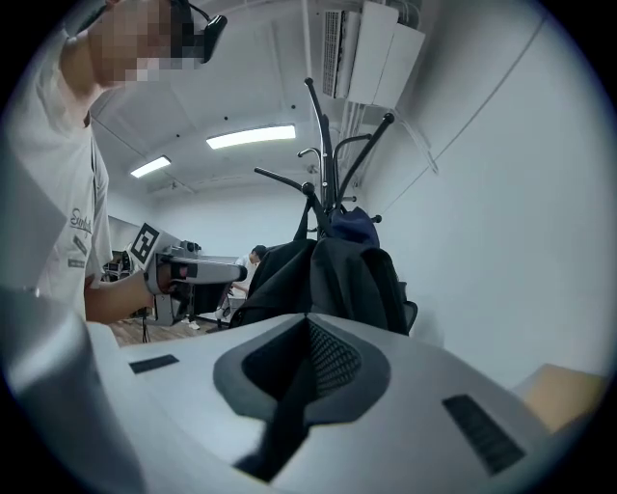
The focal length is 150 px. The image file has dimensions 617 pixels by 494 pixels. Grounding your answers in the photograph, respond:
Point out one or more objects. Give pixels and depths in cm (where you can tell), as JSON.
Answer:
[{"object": "backpack", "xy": [346, 274]}, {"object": "coat rack", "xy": [323, 134], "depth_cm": 35.1}]

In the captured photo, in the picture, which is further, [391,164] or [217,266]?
[391,164]

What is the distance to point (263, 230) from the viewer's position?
2.70m

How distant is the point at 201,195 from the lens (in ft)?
9.44

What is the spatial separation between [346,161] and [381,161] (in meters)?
0.60

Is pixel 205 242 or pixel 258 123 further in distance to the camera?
pixel 205 242

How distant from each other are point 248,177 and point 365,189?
90.99 inches

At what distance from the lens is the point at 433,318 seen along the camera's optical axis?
39.67 inches

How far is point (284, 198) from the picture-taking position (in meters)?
2.78

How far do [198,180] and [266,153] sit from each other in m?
1.78

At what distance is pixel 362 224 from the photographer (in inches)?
9.38

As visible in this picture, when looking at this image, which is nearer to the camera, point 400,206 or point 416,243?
point 416,243

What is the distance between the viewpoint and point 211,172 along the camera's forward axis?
2.49 metres

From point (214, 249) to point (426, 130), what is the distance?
3684mm

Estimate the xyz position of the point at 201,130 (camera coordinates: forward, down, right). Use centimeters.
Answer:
(164.0, -179.7, -170.5)

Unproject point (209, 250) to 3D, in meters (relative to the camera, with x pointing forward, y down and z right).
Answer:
(2.688, 0.131, -2.079)

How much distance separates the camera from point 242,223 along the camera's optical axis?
8.990 feet

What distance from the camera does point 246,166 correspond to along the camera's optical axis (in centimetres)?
247.9
